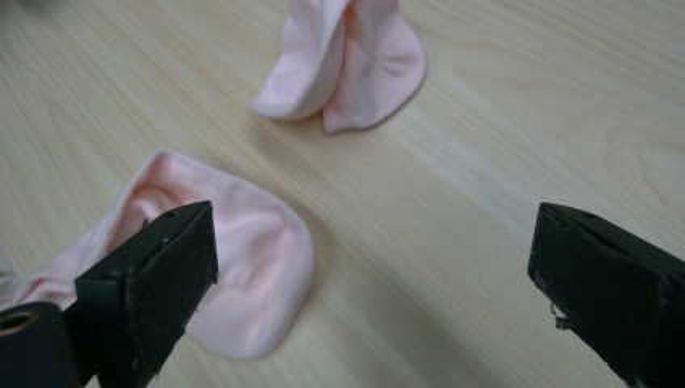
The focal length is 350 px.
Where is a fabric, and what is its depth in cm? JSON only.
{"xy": [348, 71], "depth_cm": 18.9}
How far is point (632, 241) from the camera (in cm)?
6.9
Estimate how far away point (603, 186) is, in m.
0.16
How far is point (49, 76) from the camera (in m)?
0.23
